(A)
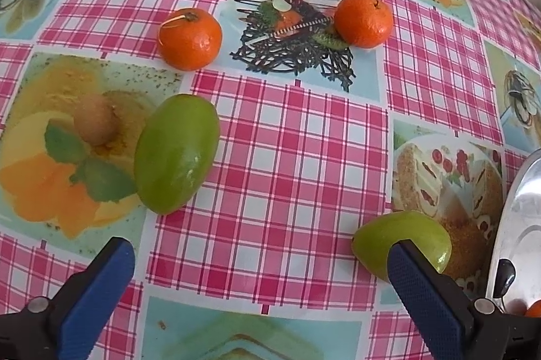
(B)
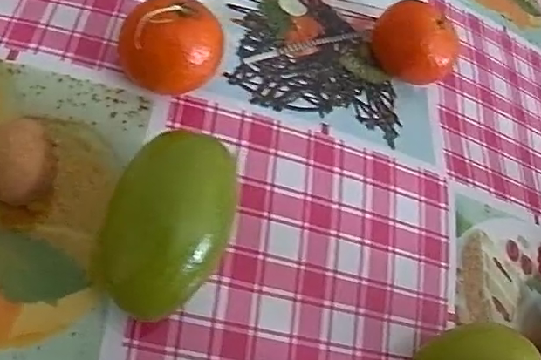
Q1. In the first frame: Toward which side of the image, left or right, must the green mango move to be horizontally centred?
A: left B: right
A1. B

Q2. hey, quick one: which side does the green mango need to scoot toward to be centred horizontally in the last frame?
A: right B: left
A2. A

